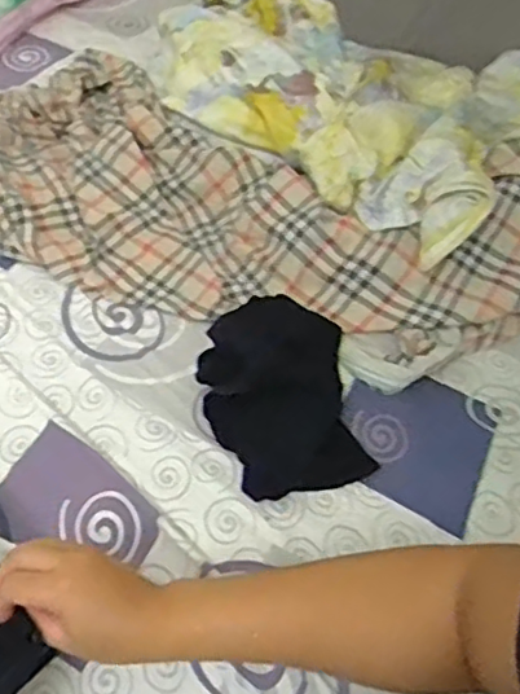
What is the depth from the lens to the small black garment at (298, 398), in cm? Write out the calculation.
Opposite edges: (253, 297), (306, 491)
Actual size parallel to the image plane ≈ 19.5 cm
Apparent size = √((306 - 253)² + (491 - 297)²) = 201 px
Focal length ≈ 760 px
Distance from the camera = focal length · actual size / apparent size = 760 · 19.5 / 201 = 73.7 cm
